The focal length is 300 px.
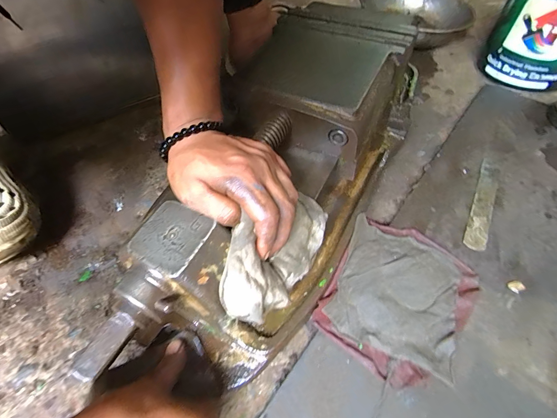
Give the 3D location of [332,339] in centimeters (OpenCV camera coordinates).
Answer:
(5.2, 12.6, 29.0)

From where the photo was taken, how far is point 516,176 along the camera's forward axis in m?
0.423

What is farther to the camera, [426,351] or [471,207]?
[471,207]

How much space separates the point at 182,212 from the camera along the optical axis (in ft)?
0.809

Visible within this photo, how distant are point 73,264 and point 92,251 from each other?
2.4cm

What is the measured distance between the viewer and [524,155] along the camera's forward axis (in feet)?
1.477

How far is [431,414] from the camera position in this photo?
261 millimetres

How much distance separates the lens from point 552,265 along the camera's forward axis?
0.342 meters

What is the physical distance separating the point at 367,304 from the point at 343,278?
0.038 metres

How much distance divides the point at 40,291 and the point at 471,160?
594 mm

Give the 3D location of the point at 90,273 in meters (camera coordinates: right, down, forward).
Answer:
(-0.228, 0.078, 0.361)

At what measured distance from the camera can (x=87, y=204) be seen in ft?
1.398

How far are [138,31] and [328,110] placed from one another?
0.358 meters

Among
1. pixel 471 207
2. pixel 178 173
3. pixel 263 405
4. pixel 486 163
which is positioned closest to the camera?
pixel 178 173

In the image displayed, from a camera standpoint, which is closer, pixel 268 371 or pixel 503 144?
pixel 268 371

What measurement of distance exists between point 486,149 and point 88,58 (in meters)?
0.638

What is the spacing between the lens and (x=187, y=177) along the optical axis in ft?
0.768

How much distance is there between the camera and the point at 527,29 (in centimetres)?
52.2

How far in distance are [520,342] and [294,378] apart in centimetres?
22.3

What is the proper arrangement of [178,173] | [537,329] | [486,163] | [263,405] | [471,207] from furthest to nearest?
[486,163] > [471,207] > [537,329] > [263,405] > [178,173]

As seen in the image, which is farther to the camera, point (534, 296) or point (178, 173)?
point (534, 296)

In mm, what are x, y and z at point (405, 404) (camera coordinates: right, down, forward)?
(112, 172, 265)

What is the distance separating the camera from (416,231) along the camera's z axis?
0.364 meters
